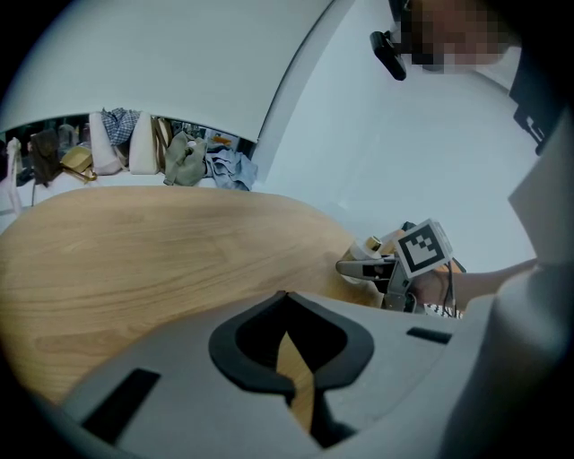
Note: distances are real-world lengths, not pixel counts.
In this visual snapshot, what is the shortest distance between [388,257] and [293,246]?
0.180 metres

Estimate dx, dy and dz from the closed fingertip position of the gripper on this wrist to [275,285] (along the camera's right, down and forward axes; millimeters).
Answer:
(-23, 27, 68)

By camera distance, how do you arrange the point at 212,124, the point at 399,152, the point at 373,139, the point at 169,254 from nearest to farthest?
the point at 169,254 → the point at 212,124 → the point at 399,152 → the point at 373,139

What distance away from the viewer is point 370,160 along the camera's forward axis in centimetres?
123.3

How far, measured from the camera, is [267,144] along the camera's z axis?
0.771 metres

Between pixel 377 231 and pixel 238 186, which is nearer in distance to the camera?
pixel 238 186

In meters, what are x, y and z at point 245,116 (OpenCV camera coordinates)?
(-0.245, -0.658, 0.653)

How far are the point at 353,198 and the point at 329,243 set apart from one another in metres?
1.282

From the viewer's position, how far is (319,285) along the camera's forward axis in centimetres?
21.1

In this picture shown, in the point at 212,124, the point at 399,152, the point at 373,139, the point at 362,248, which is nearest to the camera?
the point at 362,248

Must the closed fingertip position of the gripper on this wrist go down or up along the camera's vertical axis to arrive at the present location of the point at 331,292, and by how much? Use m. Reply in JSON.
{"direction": "down", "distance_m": 0.054}

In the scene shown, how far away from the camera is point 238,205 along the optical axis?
332mm

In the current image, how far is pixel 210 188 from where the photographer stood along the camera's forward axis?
350 mm

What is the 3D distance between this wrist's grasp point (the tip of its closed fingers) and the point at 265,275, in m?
0.086

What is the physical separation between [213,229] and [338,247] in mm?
312

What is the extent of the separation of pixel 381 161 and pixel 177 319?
5.662 ft

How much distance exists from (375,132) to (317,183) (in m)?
0.947

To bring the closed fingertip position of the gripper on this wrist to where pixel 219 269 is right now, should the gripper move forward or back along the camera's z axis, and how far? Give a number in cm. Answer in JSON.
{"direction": "forward", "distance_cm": 5.2}

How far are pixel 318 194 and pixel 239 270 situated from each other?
1221mm

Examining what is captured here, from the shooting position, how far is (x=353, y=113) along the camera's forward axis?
861 millimetres

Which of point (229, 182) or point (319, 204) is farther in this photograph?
point (319, 204)

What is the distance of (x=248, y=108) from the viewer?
63.3 cm

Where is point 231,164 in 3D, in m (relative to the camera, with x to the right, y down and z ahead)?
(-0.308, -0.356, 0.691)

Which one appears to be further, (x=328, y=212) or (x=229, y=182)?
(x=328, y=212)

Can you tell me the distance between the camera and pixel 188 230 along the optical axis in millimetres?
191

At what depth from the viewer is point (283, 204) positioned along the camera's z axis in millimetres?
479

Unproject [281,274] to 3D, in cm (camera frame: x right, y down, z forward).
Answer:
(-0.8, 7.2, 19.9)
